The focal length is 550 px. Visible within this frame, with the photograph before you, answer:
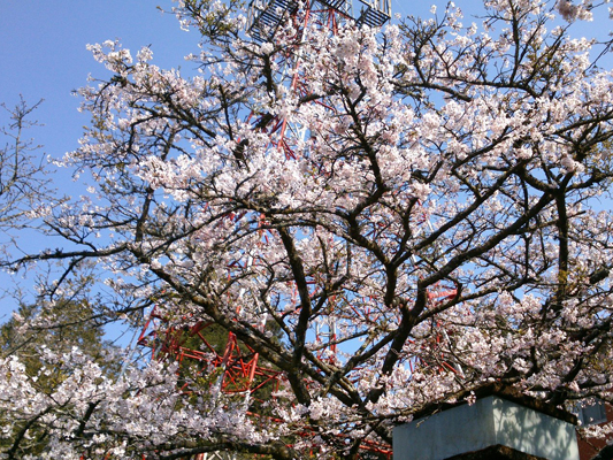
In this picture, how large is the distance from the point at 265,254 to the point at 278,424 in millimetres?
2435

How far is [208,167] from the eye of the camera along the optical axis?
587cm

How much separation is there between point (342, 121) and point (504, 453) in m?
3.36

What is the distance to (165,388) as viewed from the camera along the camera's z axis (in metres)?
6.30

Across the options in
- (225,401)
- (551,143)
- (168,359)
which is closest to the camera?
(551,143)

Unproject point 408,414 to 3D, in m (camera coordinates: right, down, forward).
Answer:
(0.89, 1.61, 4.81)

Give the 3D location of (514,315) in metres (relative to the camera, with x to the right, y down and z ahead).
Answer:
(2.31, 0.95, 6.12)

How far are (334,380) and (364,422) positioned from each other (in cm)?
56

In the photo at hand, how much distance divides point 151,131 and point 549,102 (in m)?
4.68

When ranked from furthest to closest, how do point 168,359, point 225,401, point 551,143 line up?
1. point 168,359
2. point 225,401
3. point 551,143

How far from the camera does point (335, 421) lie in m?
5.36

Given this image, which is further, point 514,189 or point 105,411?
point 514,189

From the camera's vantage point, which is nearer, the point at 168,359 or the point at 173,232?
the point at 173,232

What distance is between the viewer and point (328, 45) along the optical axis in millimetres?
5575

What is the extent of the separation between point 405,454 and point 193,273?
10.3 ft

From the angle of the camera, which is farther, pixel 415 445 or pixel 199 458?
pixel 199 458

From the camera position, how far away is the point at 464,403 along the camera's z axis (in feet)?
13.6

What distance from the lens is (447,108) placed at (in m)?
6.17

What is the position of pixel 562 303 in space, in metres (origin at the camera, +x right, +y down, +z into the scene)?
(2.45, 0.70, 5.24)

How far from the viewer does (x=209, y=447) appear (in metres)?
5.55

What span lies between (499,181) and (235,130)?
3.01m

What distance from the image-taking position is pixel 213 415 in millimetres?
6236

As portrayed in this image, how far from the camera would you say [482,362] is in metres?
5.41
